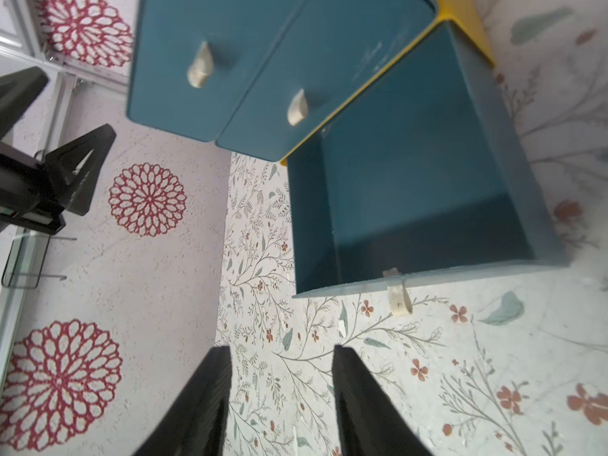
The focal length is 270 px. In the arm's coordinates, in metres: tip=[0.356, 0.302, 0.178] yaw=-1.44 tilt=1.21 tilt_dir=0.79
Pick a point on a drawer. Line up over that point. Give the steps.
Drawer: pixel (362, 17)
Where the gripper would land: (498, 346)
Gap right in the image ≈ 0.024 m, ignoring height (the point only appears left of the landing spot because of the viewpoint)
Gap up in the image ≈ 0.163 m
Image right, in the arm's axes = (cos(yaw), sin(yaw)) = (cos(-1.44), sin(-1.44)) = (0.130, -0.991)
Image up, in the arm's axes = (-sin(yaw), cos(yaw)) = (0.991, 0.130)
Move = gap right × image right + gap up × image up = 0.024 × (0.130, -0.991) + 0.163 × (0.991, 0.130) = (0.165, -0.003) m
Goal = tip + move = (0.356, 0.302) + (0.165, -0.003) = (0.521, 0.299) m
Distance to move = √(0.165² + (-0.003)²) = 0.165 m
Lined up before moving (within 0.02 m)? 0.165 ≥ 0.02, so no
